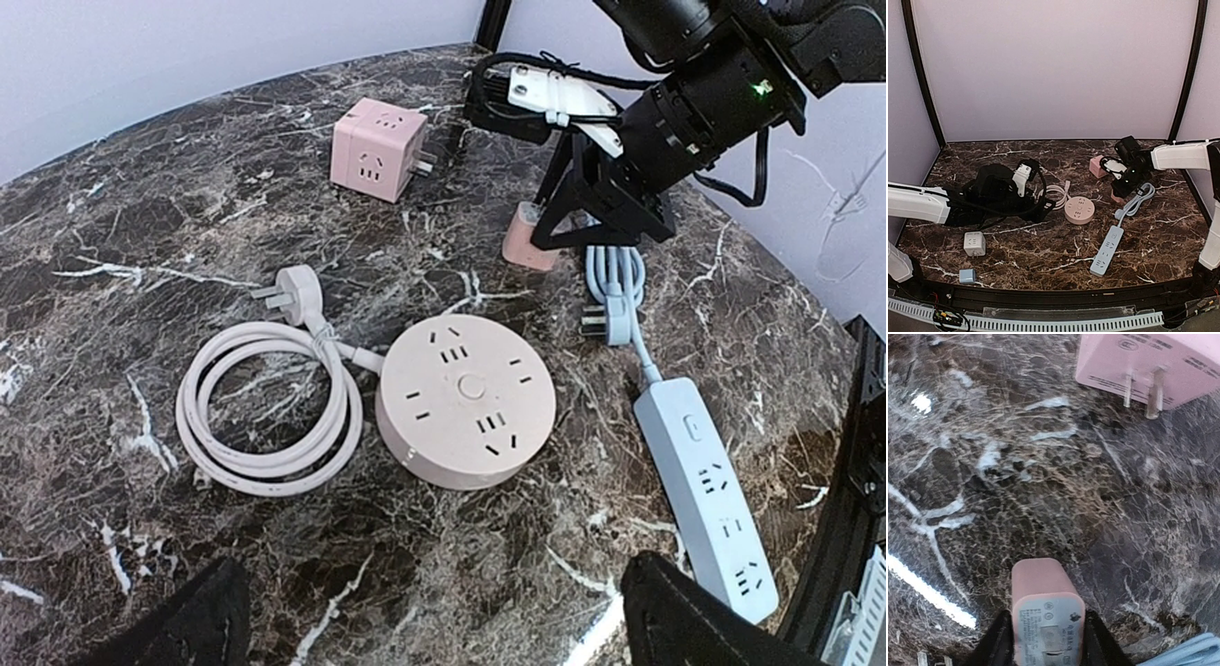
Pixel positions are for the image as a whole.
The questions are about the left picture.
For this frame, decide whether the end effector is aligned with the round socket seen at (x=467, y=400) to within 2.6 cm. No.
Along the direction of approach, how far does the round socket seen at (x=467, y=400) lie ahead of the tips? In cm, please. Around 15.6 cm.
